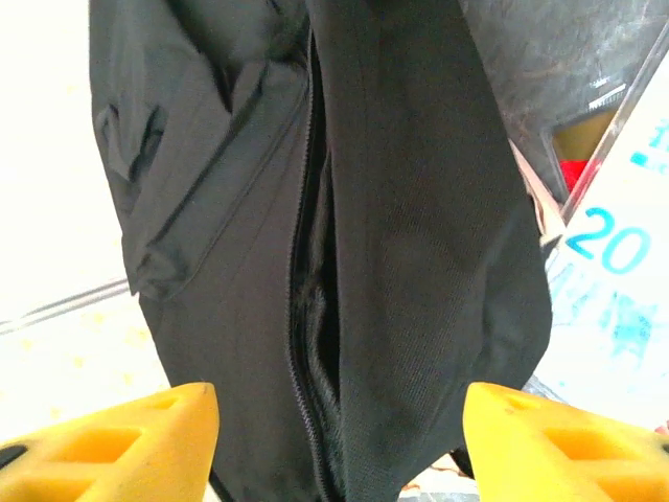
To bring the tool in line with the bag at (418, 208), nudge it right.
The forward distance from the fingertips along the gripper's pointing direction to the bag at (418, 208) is 80 mm.
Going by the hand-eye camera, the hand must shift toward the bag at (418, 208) up.
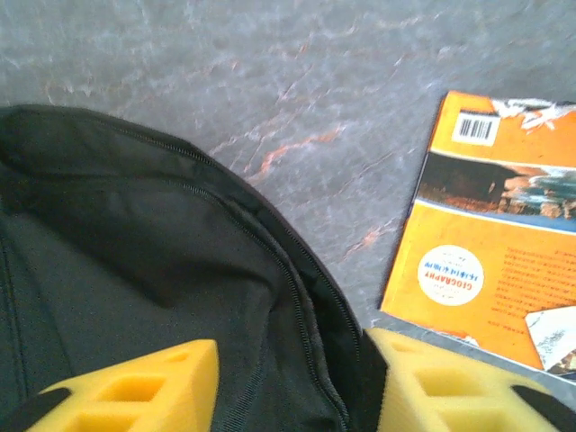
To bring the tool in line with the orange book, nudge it right.
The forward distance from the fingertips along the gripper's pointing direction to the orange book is 177 mm.
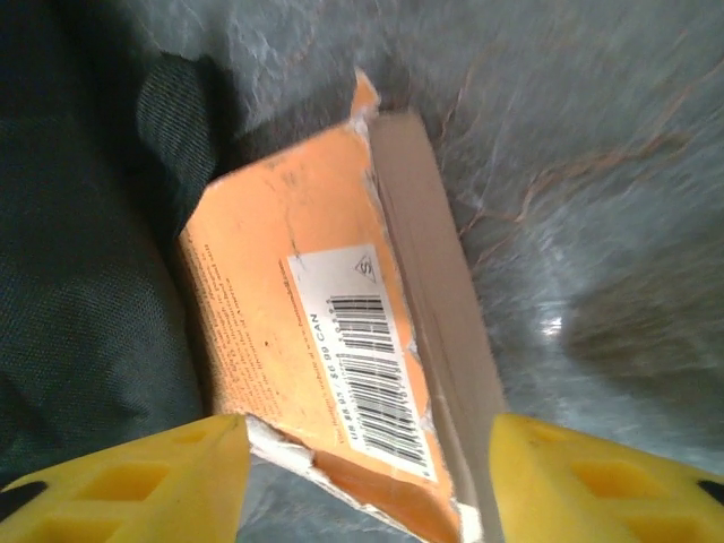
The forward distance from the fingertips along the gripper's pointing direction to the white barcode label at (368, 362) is 14 mm.
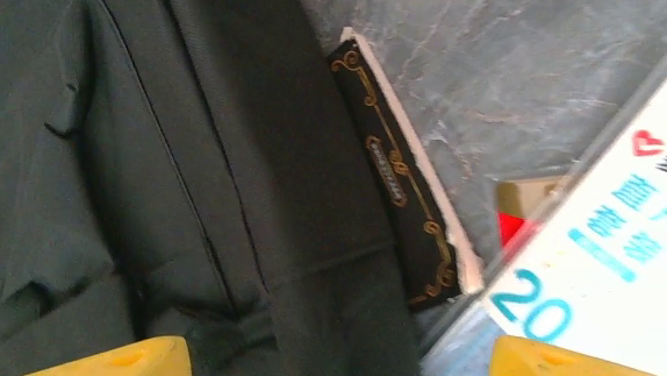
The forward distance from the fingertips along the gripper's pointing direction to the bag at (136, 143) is 127 mm.
